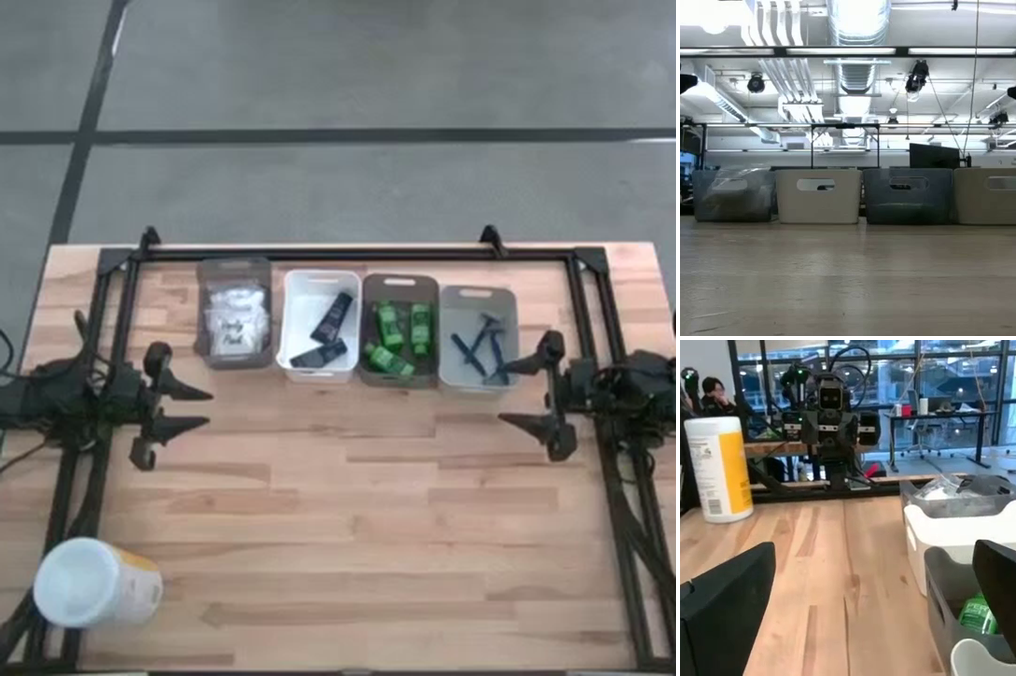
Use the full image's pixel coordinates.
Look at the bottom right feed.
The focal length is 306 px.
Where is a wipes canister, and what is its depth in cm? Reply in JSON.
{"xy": [719, 466], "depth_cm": 61.1}
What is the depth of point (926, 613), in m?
0.36
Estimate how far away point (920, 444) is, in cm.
468.1
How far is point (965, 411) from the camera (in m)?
4.21
